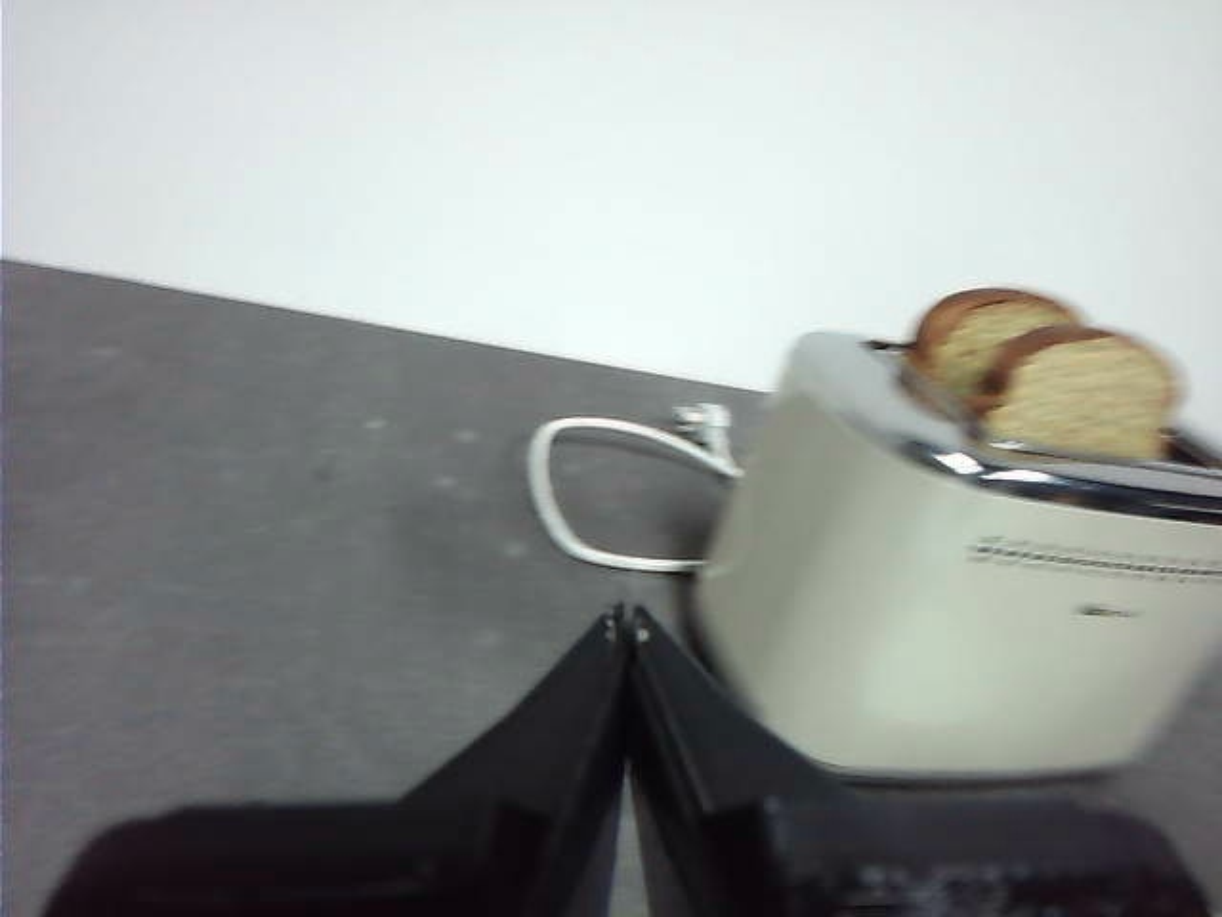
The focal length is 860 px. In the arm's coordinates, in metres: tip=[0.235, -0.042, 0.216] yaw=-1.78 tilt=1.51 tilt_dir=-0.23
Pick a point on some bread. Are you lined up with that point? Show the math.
Bread: pixel (1077, 392)
Spot straight below the gripper: below the image
Error right in the image ≈ 0.205 m
Error up in the image ≈ 0.250 m
Image right, in the arm's axes = (cos(yaw), sin(yaw)) = (cos(-1.78), sin(-1.78)) = (-0.208, -0.978)
Image up, in the arm's axes = (-sin(yaw), cos(yaw)) = (0.978, -0.208)
Move = error right × image right + error up × image up = 0.205 × (-0.208, -0.978) + 0.250 × (0.978, -0.208) = (0.202, -0.252) m
Goal = tip + move = (0.235, -0.042) + (0.202, -0.252) = (0.437, -0.294) m
Distance to move = √(0.202² + (-0.252)²) = 0.323 m
Lined up (within 0.02 m)? 0.323 ≥ 0.02, so no
